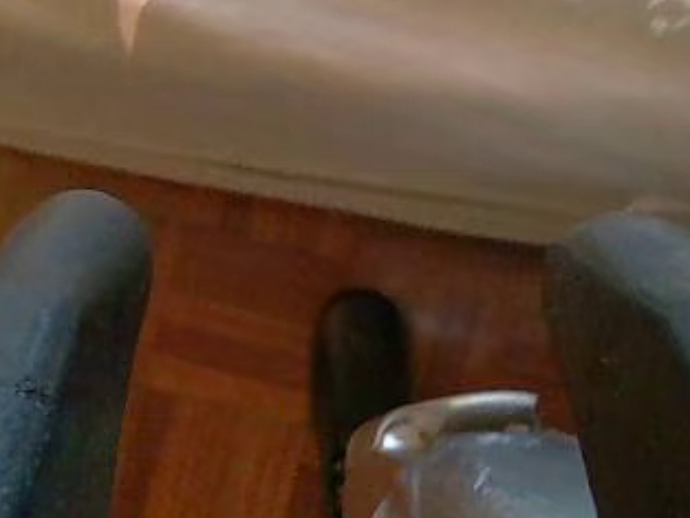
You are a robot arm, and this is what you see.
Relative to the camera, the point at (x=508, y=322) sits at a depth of 680 mm.
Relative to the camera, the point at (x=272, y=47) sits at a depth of 264 mm.
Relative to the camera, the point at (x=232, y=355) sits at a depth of 677 mm.
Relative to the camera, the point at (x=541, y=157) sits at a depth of 291 mm.
